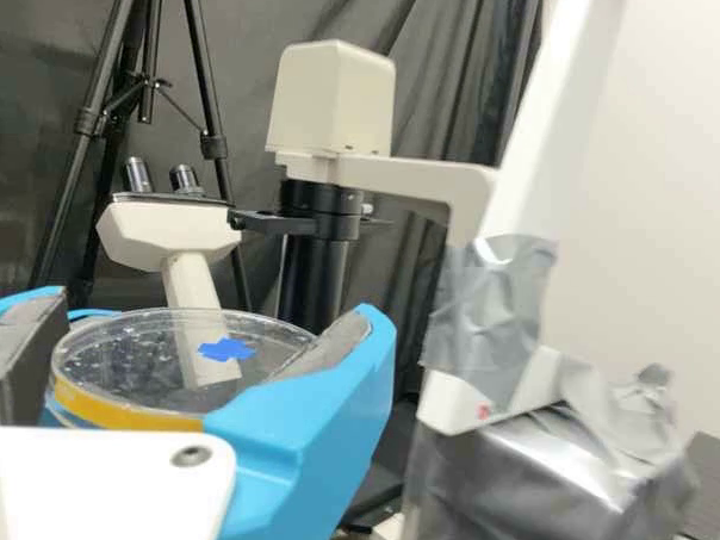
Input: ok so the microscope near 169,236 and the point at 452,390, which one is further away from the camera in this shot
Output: In this photo, of the microscope near 169,236 and the point at 452,390, the more distant one is the microscope near 169,236.
